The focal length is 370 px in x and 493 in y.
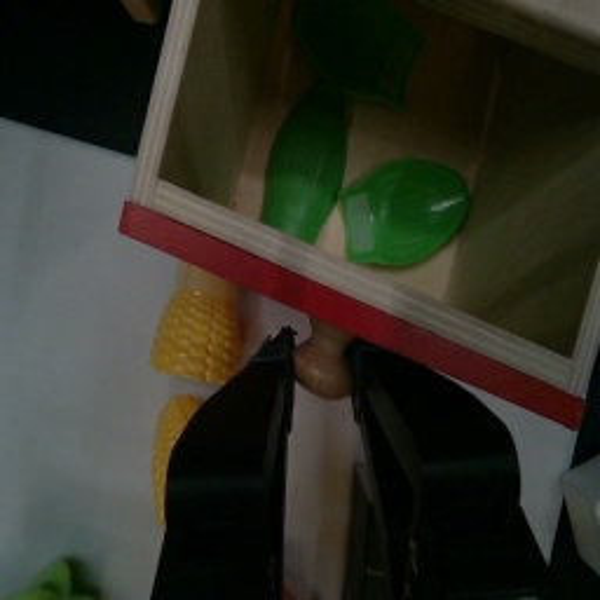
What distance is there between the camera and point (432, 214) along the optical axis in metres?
0.16

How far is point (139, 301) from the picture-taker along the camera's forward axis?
6.68 inches

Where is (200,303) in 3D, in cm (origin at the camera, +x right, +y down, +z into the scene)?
(-4.1, 0.2, 15.0)

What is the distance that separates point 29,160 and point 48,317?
0.182 ft

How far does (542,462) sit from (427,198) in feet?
0.36

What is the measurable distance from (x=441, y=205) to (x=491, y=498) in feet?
0.35

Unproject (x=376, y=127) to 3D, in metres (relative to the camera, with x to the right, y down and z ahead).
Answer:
(0.032, -0.056, 0.161)

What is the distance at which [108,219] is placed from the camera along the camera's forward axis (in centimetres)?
16.9

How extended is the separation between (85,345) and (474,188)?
7.29 inches

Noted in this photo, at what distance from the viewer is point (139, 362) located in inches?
6.73

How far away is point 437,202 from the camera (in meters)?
0.16

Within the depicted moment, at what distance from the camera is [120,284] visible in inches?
6.68

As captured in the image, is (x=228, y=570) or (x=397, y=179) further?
(x=397, y=179)

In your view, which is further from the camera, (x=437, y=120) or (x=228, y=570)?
(x=437, y=120)

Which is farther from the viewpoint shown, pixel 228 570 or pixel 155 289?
pixel 155 289

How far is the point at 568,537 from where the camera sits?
7.01 inches

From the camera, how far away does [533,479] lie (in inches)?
6.88

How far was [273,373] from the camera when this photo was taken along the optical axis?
10.3 centimetres

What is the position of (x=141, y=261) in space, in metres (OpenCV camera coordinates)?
(-0.074, -0.013, 0.169)

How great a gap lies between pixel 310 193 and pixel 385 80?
49 millimetres

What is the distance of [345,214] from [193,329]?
0.240 ft
